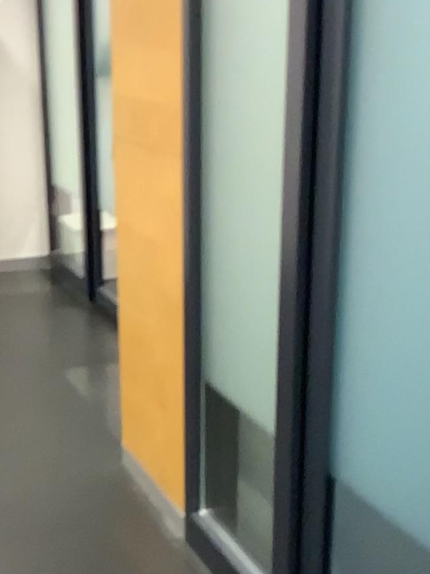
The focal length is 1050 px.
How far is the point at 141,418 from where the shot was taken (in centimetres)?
319

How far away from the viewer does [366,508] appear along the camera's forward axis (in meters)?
2.44

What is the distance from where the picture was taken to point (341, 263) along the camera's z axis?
208 centimetres

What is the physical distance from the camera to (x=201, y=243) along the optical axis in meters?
2.74

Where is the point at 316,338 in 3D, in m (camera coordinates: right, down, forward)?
(0.20, 0.10, 2.07)

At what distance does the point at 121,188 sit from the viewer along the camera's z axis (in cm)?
318

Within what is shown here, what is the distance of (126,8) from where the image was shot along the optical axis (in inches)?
117

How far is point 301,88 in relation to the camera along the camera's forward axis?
198 centimetres

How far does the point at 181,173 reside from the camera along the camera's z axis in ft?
8.93

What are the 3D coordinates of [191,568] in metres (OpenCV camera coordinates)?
(-0.06, 0.77, 2.82)

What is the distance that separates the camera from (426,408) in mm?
1826

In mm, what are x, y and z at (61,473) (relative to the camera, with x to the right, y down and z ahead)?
(-501, 608, 3375)
